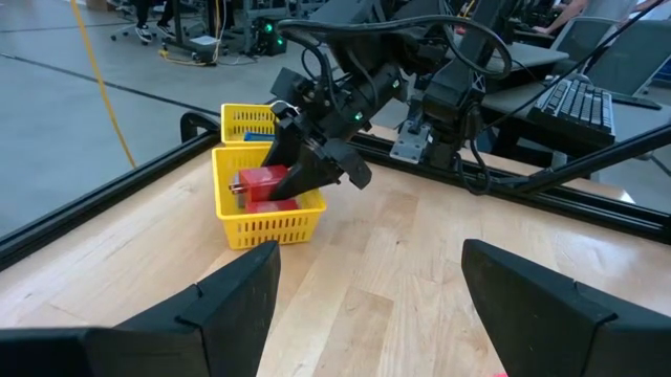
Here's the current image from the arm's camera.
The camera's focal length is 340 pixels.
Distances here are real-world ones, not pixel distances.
[INFO] distance between the spot at column 100, row 19 and the spot at column 219, row 78: 3069 mm
[INFO] foreground pick, the spot at column 125, row 43 vs the spot at column 247, row 191: the spot at column 247, row 191
[INFO] Euclidean the spot at column 373, row 41–the spot at column 520, row 281: 318 mm
